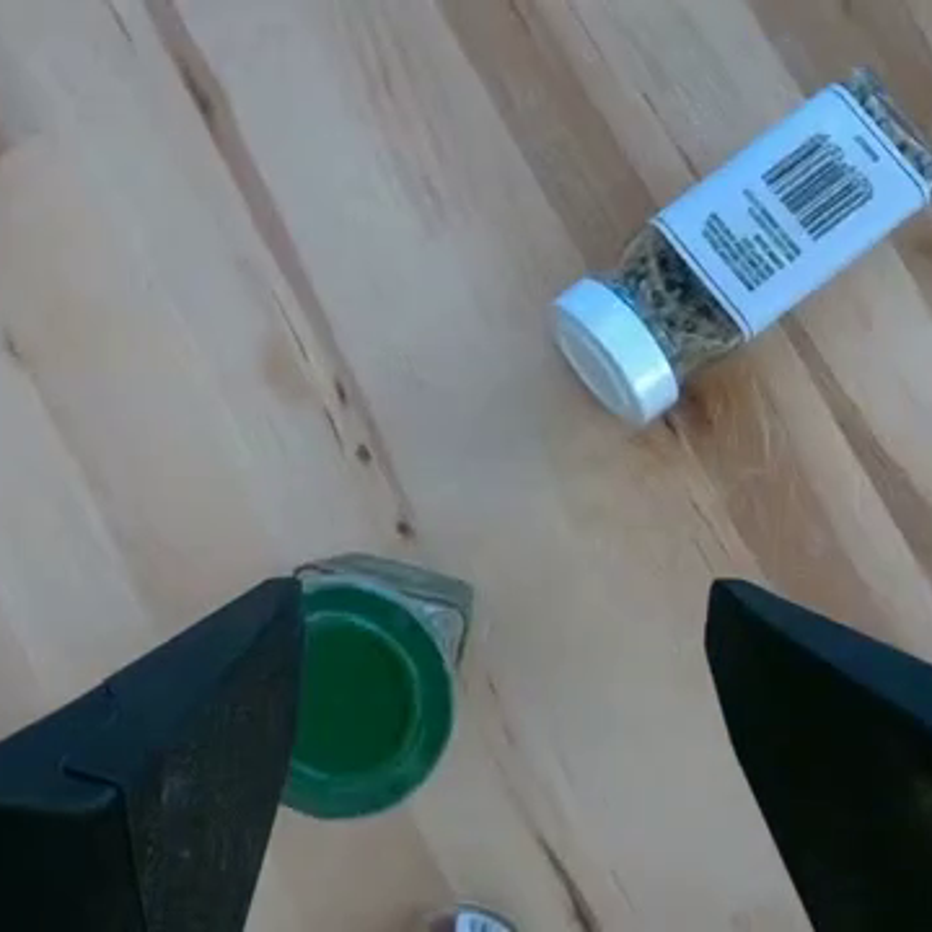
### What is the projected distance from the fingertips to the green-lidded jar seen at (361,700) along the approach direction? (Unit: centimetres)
3.6

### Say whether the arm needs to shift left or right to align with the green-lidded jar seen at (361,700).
left

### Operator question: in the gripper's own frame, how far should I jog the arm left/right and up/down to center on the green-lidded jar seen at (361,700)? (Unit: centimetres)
left 2.4, down 4.0

